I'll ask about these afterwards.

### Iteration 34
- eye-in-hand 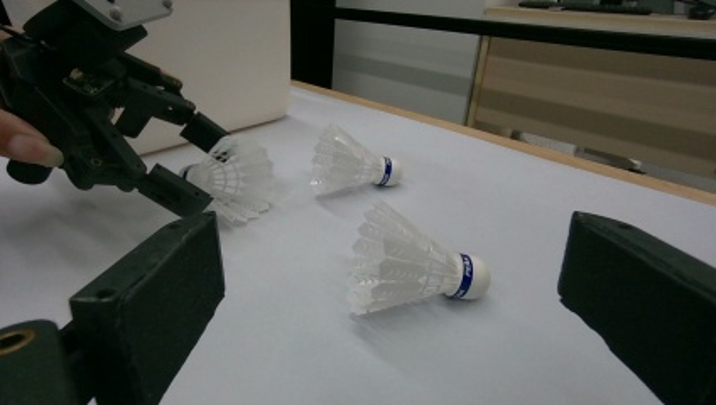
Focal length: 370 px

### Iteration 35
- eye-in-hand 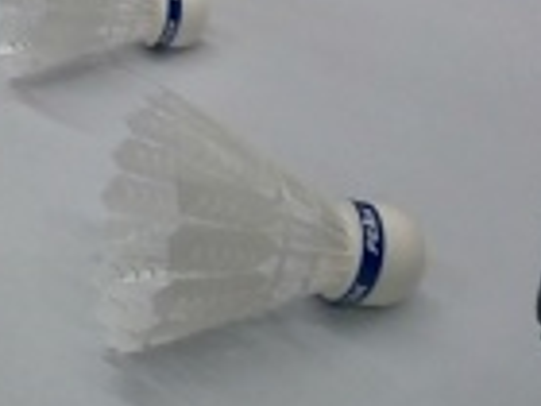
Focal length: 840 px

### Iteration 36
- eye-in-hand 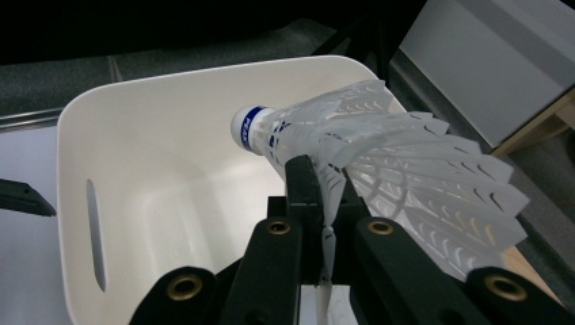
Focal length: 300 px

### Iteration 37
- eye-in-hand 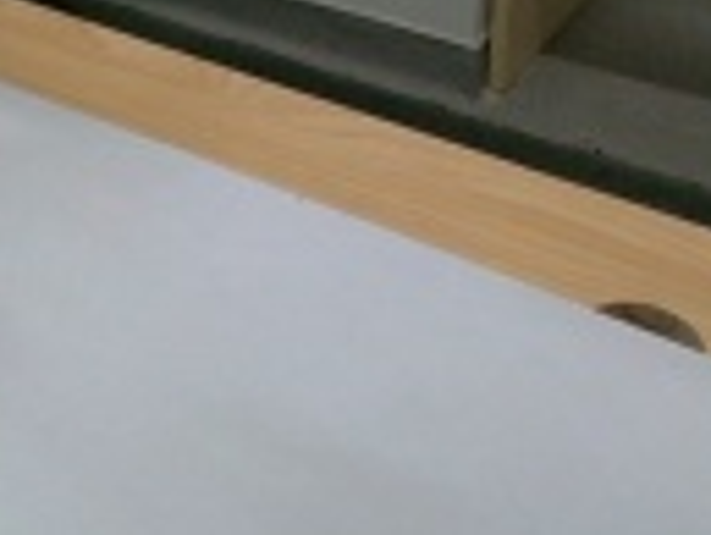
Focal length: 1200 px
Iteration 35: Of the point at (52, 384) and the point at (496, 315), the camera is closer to the point at (52, 384).
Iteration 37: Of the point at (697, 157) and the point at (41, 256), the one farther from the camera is the point at (697, 157).
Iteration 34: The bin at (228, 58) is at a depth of 392 millimetres.
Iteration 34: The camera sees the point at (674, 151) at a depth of 1156 millimetres.
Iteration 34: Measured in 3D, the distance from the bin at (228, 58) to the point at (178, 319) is 381 millimetres.
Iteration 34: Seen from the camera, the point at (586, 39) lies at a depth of 922 millimetres.
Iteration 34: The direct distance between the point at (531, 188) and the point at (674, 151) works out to 1177 millimetres.
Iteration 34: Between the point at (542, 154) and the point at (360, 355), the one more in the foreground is the point at (360, 355).
